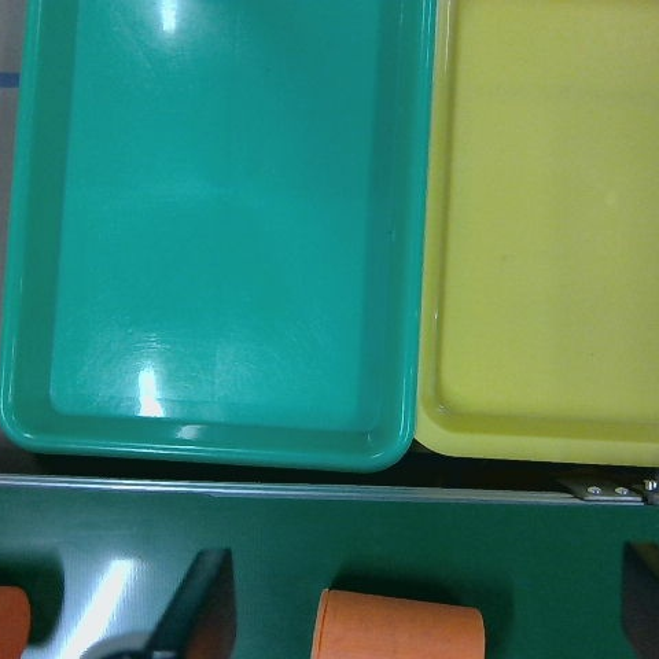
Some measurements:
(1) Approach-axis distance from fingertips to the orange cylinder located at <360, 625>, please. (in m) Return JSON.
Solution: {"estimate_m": 0.136}
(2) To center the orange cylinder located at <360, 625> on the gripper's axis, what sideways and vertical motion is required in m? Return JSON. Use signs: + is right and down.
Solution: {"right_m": -0.020, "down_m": 0.100}
